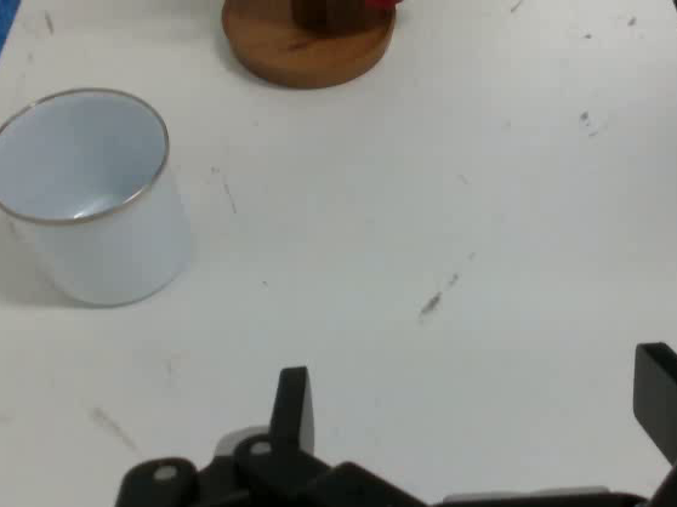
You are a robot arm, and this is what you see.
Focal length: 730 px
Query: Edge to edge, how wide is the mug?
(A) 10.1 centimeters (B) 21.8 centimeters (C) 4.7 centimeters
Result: A
